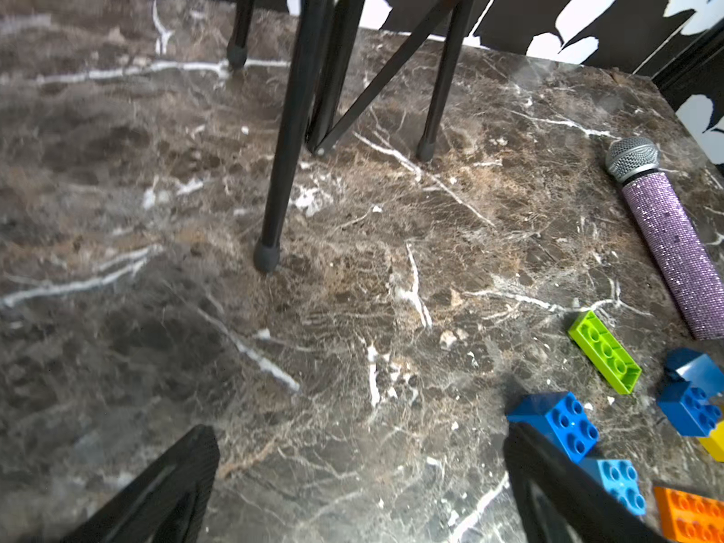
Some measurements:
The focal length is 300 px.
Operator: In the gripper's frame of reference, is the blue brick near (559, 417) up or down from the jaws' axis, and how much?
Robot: 3.5 inches down
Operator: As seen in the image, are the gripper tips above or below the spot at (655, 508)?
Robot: above
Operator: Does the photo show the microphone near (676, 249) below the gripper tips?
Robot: no
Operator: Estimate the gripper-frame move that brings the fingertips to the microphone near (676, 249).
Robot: 14.1 inches right; 2.1 inches down; 9.7 inches forward
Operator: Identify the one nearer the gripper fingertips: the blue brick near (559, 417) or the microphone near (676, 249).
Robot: the blue brick
